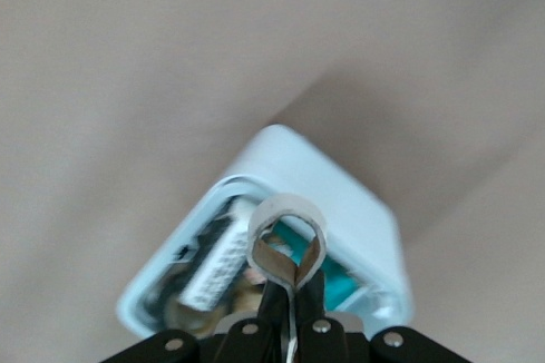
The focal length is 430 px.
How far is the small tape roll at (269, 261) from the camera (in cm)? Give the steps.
Actual size ~ 2.9 cm
Edges: (247, 241), (325, 241)
Size in pixels = 325 - 247 = 78 px
Distance = focal length * actual size / size in pixels = 430 * 2.9 / 78 = 16.0 cm
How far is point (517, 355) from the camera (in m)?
0.428
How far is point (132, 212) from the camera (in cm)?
39.9
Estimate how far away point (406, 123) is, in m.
0.352
